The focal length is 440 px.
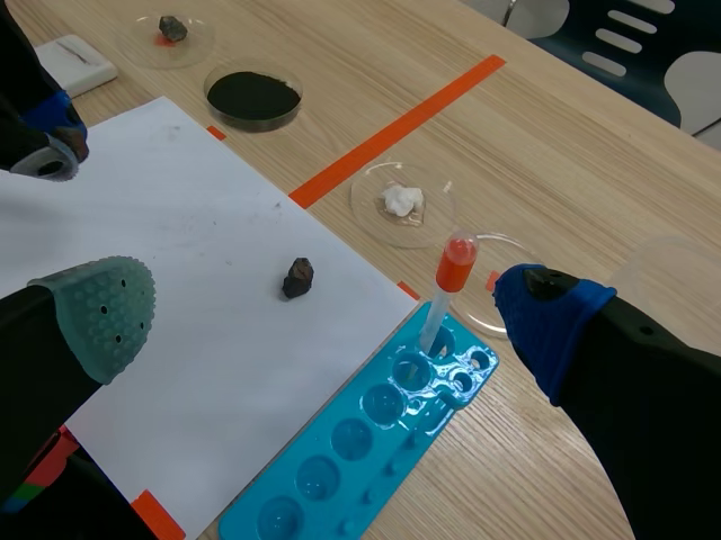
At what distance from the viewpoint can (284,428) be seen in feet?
0.886

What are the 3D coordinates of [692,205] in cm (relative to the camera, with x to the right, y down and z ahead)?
(32.0, -6.2, 42.8)

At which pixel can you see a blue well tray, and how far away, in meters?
[338,471], 0.248 meters

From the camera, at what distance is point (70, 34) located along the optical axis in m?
0.422

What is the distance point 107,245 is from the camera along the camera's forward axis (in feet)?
1.034

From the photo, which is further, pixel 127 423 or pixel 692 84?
pixel 692 84

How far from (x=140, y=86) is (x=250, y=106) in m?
0.103

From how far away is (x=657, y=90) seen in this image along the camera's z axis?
87.3 centimetres

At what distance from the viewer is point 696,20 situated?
76.9cm

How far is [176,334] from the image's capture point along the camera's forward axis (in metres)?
0.290

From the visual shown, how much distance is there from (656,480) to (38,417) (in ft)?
0.355

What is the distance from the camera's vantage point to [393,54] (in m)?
0.481

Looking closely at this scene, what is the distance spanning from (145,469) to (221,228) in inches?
6.71

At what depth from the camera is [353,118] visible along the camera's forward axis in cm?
42.0

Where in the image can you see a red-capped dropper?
(448, 287)

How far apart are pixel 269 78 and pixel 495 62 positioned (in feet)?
0.844

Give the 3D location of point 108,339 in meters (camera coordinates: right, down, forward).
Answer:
(-0.056, 0.015, 0.094)

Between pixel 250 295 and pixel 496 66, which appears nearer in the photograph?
pixel 250 295

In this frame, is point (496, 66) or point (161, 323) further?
point (496, 66)
